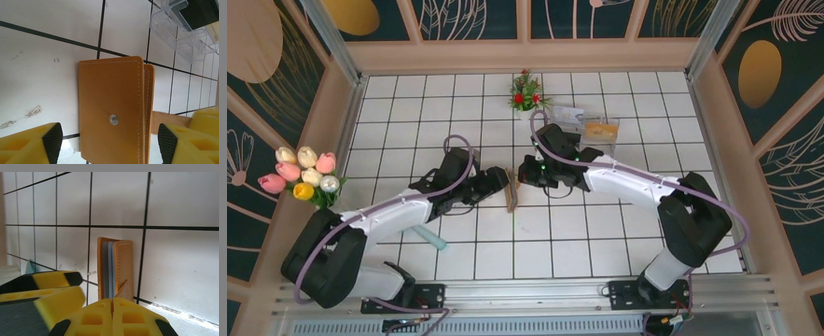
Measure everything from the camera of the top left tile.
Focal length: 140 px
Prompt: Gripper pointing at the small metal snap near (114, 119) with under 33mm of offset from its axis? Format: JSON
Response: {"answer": true}

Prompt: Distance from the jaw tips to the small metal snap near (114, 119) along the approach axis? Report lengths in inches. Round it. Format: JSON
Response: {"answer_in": 1}

